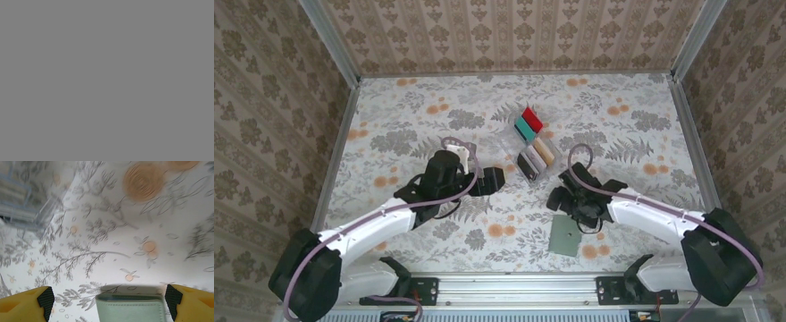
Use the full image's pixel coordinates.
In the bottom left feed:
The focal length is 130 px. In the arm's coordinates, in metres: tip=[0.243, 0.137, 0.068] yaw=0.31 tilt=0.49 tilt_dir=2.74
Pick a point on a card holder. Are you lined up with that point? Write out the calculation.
Card holder: pixel (130, 308)
Spot straight below the gripper: (128, 266)
Offset right in the picture ≈ 0.004 m
Offset up in the picture ≈ -0.045 m
Picture right, in the arm's axes = (cos(yaw), sin(yaw)) = (cos(0.31), sin(0.31)) = (0.952, 0.305)
Picture up, in the arm's axes = (-sin(yaw), cos(yaw)) = (-0.305, 0.952)
Move = offset right × picture right + offset up × picture up = 0.004 × (0.952, 0.305) + (-0.045) × (-0.305, 0.952) = (0.018, -0.042) m
Goal = tip + move = (0.243, 0.137) + (0.018, -0.042) = (0.261, 0.095) m
Distance to move = √(0.018² + (-0.042)²) = 0.046 m
Lined up (within 0.02 m)? 0.046 ≥ 0.02, so no
